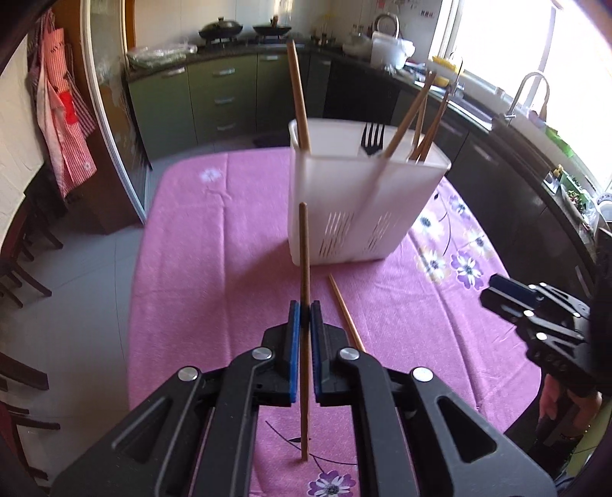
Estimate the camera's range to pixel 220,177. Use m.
0.369 m
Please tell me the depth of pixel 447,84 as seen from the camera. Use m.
0.906 m
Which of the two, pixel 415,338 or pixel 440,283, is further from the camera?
pixel 440,283
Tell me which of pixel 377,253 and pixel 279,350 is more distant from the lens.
pixel 377,253
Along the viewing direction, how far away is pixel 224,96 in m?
1.302 m
